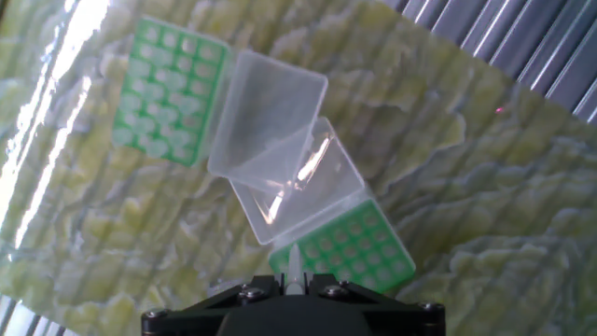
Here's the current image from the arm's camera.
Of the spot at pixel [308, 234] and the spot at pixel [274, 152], the spot at pixel [308, 234] is higher.
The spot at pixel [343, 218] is 0.132 m above the work surface.
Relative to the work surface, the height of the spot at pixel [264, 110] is 0.080 m.
